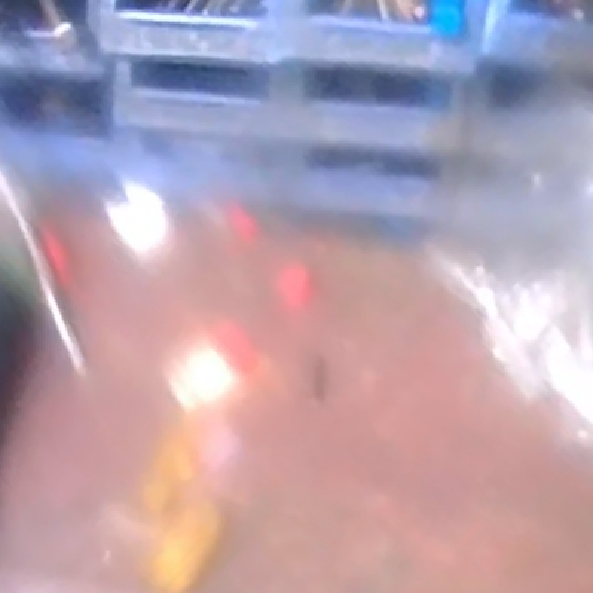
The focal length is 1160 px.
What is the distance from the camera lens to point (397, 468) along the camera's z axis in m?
0.668

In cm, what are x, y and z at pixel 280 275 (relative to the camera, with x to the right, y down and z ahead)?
(-1.0, -1.3, 72.1)

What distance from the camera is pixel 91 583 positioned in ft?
2.048

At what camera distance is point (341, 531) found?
2.120ft

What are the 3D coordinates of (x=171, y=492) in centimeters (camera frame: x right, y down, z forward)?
(-7.1, 11.1, 65.6)

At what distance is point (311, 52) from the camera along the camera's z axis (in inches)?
24.87

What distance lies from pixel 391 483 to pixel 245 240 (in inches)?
6.97

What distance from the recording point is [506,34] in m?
0.608

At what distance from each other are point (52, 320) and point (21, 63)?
154mm

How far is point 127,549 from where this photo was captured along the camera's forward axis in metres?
0.636

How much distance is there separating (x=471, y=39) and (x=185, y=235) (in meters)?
0.217

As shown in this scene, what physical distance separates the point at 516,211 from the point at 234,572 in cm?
26.7

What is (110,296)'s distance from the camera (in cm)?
71.8

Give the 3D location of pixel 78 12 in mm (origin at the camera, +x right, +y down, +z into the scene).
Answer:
(-123, -160, 650)

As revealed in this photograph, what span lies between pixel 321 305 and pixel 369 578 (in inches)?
6.71

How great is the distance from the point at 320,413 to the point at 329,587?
0.105m

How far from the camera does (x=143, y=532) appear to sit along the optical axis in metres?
0.643

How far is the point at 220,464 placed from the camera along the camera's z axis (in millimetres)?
668
